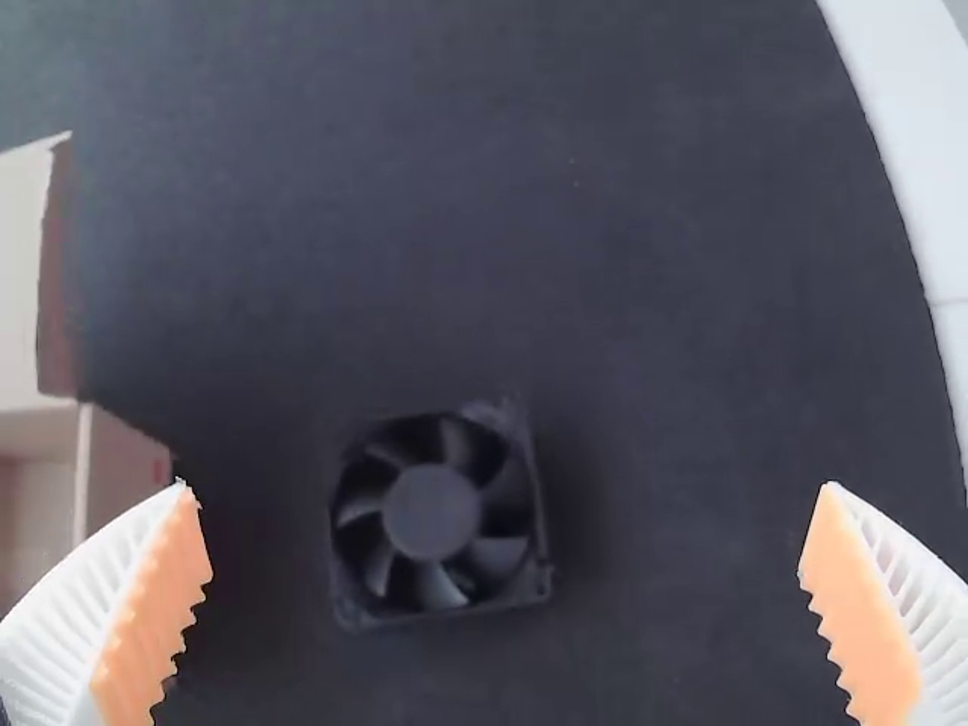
Operator: In this image, would the box at x=62, y=442 be right or left of the fan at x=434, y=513?
Robot: left
Operator: Would you say the fan is narrower than 17 cm?
Robot: Yep.
